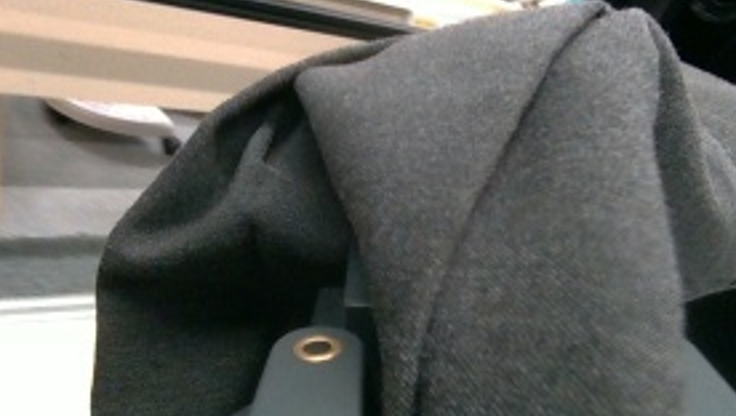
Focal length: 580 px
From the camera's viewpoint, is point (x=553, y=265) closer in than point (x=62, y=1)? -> Yes.
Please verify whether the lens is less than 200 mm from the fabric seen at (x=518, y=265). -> Yes.
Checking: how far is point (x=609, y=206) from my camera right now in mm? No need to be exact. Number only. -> 71
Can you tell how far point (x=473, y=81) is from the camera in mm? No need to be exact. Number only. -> 91
